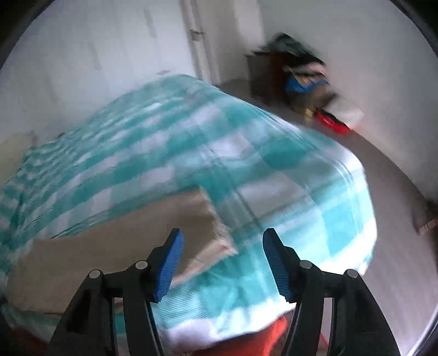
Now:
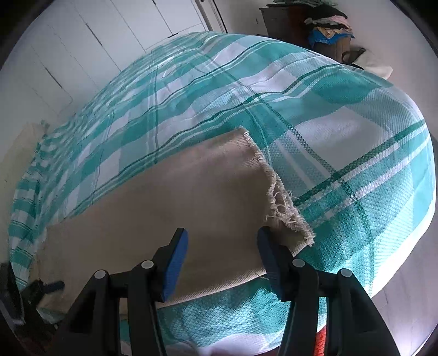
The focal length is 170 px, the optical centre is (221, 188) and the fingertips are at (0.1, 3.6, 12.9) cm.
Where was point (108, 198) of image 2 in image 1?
[103, 227]
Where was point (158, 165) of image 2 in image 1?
[143, 208]
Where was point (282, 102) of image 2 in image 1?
[235, 166]
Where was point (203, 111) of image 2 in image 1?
[178, 167]
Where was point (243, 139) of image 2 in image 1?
[202, 197]
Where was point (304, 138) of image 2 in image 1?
[242, 196]
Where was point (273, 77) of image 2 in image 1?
[234, 142]
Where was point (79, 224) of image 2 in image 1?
[71, 242]
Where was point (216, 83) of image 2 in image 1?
[191, 143]
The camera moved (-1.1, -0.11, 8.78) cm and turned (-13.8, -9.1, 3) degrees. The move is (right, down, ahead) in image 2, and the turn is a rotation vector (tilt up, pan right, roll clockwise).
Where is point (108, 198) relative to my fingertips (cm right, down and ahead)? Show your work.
Match in image 1: (103, 227)
Lens distortion: too large to triangulate
Estimated depth ≈ 20.3 cm
Right of the camera ≈ -16.1 cm
Down from the camera ≈ 1.5 cm
From the fingertips = (right, down, depth) - fingertips = (-16.1, 1.5, 20.3) - (0.1, 3.6, 12.9) = (-16.2, -2.1, 7.4) cm
Between the fingers? no
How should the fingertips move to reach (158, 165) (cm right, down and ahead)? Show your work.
Match in image 1: (143, 208)
Lens distortion: too large to triangulate
Estimated depth ≈ 18.4 cm
Right of the camera ≈ -7.2 cm
Down from the camera ≈ -2.6 cm
From the fingertips = (right, down, depth) - fingertips = (-7.2, -2.6, 18.4) - (0.1, 3.6, 12.9) = (-7.3, -6.2, 5.5) cm
Between the fingers? no
